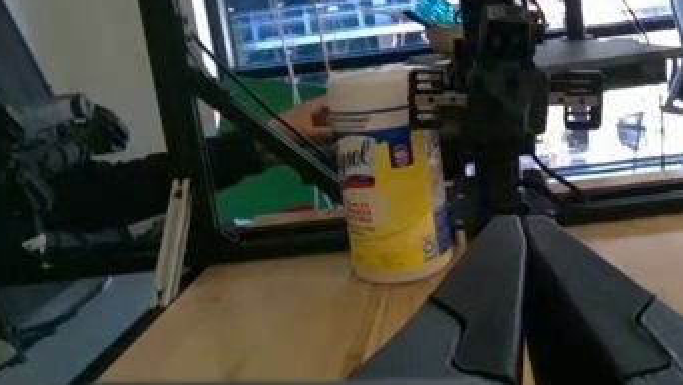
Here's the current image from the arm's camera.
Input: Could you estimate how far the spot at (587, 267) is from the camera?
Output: Looks like 8.0 cm.
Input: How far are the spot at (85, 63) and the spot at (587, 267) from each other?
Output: About 330.6 cm apart.
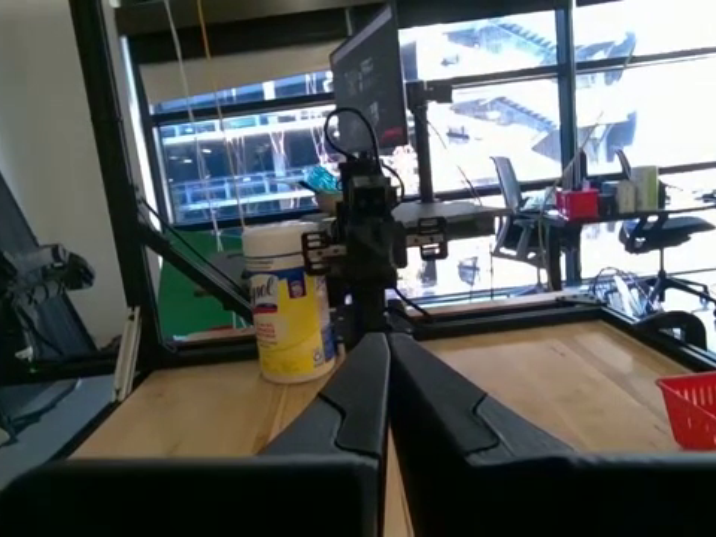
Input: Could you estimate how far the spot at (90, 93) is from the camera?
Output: Looks like 67.0 cm.
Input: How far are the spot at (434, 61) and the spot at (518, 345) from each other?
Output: About 315.5 cm apart.
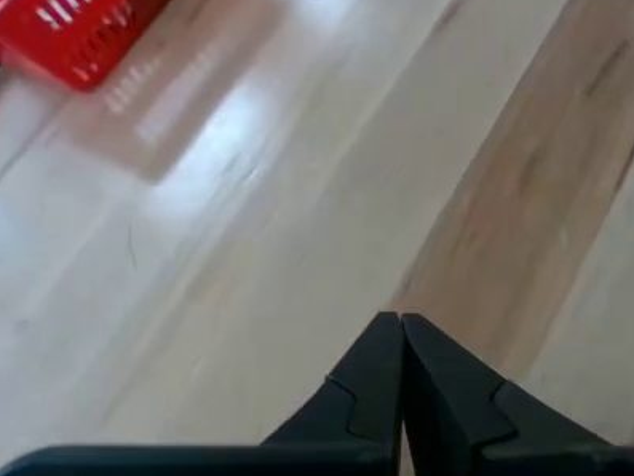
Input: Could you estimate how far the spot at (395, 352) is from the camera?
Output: Looks like 8.3 cm.
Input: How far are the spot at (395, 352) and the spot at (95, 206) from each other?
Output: About 18.7 cm apart.
